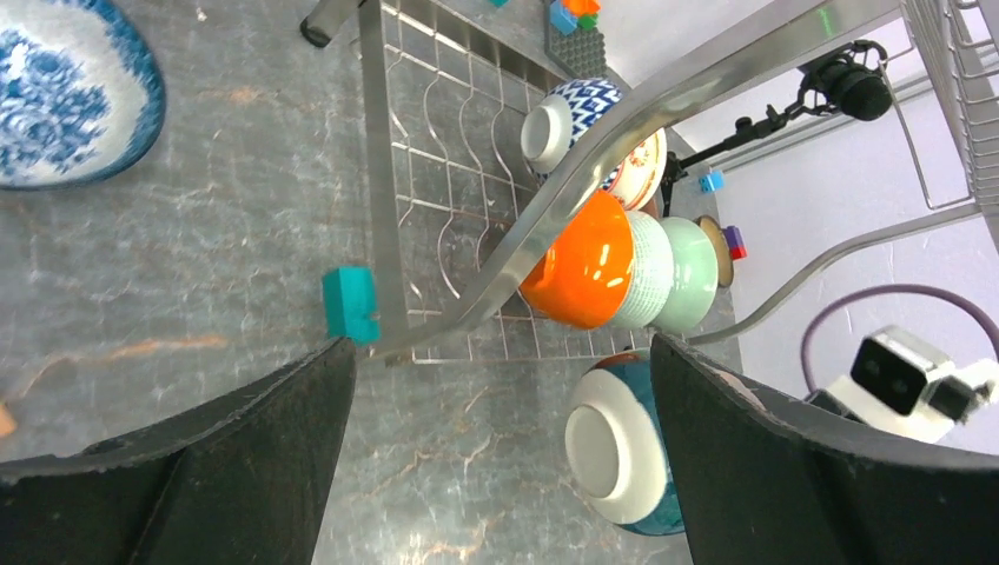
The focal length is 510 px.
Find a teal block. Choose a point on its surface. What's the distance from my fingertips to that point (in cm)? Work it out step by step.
Where the fingertips would meet: at (500, 347), depth ≈ 14.9 cm
Teal block: at (348, 281), depth ≈ 33.6 cm
Ahead = object depth - fingertip depth = 33.6 - 14.9 = 18.7 cm
Right of the fingertips ≈ -10.3 cm
Down from the fingertips ≈ -2.0 cm
Distance = √(ahead² + right² + down²) = √(18.7² + (-10.3)² + (-2.0)²) = 21.4 cm
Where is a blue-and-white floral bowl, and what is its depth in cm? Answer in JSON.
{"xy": [81, 79], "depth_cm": 26.0}
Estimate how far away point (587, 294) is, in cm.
37.4
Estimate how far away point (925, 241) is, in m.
0.77
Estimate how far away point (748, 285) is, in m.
0.93
